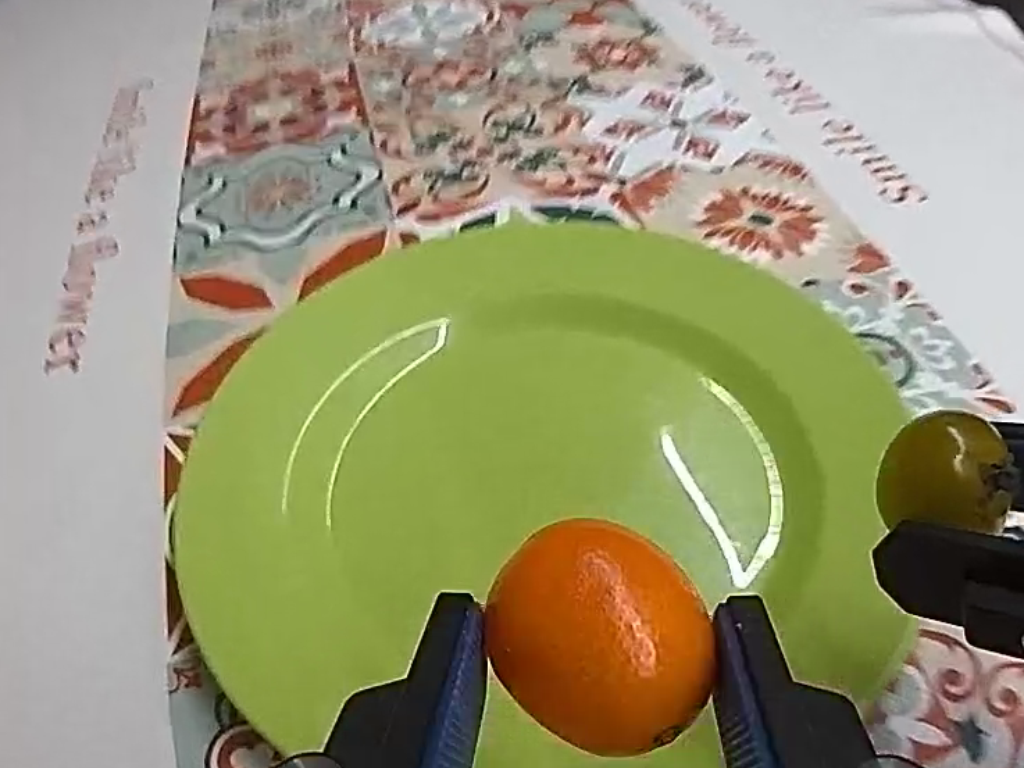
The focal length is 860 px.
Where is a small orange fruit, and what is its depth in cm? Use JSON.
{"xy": [595, 627], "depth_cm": 10.7}
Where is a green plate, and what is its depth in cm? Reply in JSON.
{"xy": [471, 389], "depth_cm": 27.5}
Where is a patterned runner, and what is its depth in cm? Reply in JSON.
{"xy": [417, 70], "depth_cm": 45.8}
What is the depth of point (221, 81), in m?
0.46
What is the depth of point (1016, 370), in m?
0.30
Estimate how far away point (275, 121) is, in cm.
41.6
